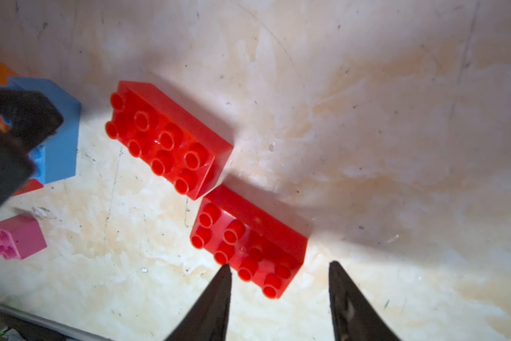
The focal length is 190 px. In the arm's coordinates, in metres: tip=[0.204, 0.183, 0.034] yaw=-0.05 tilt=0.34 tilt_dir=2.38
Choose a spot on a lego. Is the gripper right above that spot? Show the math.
Lego: pixel (185, 152)
Spot straight below the gripper: (280, 266)
Offset right in the image ≈ -0.054 m
Offset up in the image ≈ 0.054 m
Image right, in the arm's axes = (cos(yaw), sin(yaw)) = (cos(-0.05), sin(-0.05)) = (0.999, -0.050)
Image up, in the arm's axes = (-sin(yaw), cos(yaw)) = (0.050, 0.999)
Move = offset right × image right + offset up × image up = -0.054 × (0.999, -0.050) + 0.054 × (0.050, 0.999) = (-0.051, 0.057) m
Goal = tip + move = (0.204, 0.183) + (-0.051, 0.057) = (0.153, 0.240) m
Distance to move = √((-0.051)² + 0.057²) = 0.076 m
Lined up (within 0.02 m)? 0.076 ≥ 0.02, so no
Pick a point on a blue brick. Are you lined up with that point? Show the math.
Blue brick: pixel (54, 156)
Spot straight below the gripper: (280, 266)
Offset right in the image ≈ -0.174 m
Offset up in the image ≈ 0.044 m
Image right, in the arm's axes = (cos(yaw), sin(yaw)) = (cos(-0.05), sin(-0.05)) = (0.999, -0.050)
Image up, in the arm's axes = (-sin(yaw), cos(yaw)) = (0.050, 0.999)
Move = offset right × image right + offset up × image up = -0.174 × (0.999, -0.050) + 0.044 × (0.050, 0.999) = (-0.172, 0.053) m
Goal = tip + move = (0.204, 0.183) + (-0.172, 0.053) = (0.032, 0.236) m
Distance to move = √((-0.172)² + 0.053²) = 0.180 m
Lined up (within 0.02 m)? 0.180 ≥ 0.02, so no
